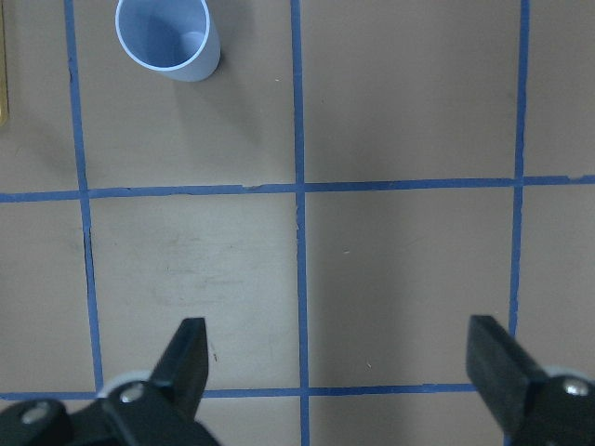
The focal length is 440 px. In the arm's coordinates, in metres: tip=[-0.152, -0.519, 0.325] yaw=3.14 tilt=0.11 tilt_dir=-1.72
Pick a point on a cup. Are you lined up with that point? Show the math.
Cup: at (168, 36)
Spot straight below the gripper: (317, 228)
Gap right in the picture ≈ -0.150 m
Gap up in the picture ≈ 0.203 m
Picture right, in the arm's axes = (cos(yaw), sin(yaw)) = (cos(3.14), sin(3.14)) = (-1.000, 0.002)
Picture up, in the arm's axes = (-sin(yaw), cos(yaw)) = (-0.002, -1.000)
Move = gap right * picture right + gap up * picture up = -0.150 * (-1.000, 0.002) + 0.203 * (-0.002, -1.000) = (0.150, -0.203) m
New position = tip + move = (-0.152, -0.519) + (0.150, -0.203) = (-0.002, -0.722) m
Distance to move = sqrt(0.150^2 + (-0.203)^2) = 0.252 m
Lined up (within 0.02 m)? 0.252 >= 0.02, so no
